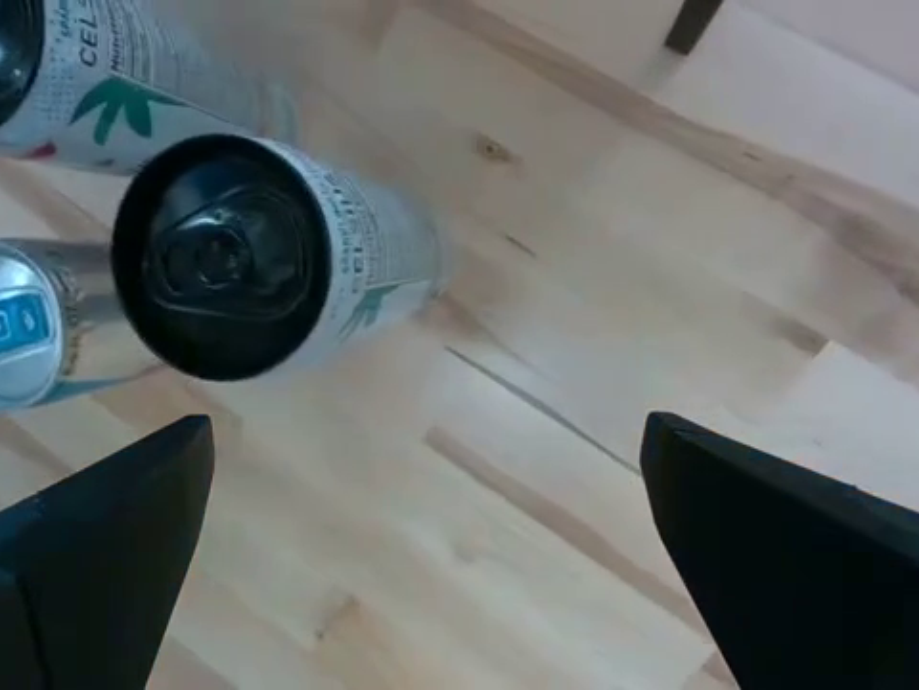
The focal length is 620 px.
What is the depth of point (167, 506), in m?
0.084
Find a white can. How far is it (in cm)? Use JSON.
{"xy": [69, 83], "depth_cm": 15.3}
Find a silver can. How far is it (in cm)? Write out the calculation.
Pixel: (35, 344)
Edge pixels: (13, 240), (55, 399)
Size in the image = √((55 − 13)² + (399 − 240)²) = 164 px
True size ≈ 4.9 cm
Depth = focal length × true size / size in the image = 620 × 4.9 / 164 = 18.5 cm
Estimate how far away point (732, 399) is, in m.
0.253
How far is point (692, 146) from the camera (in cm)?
24.6
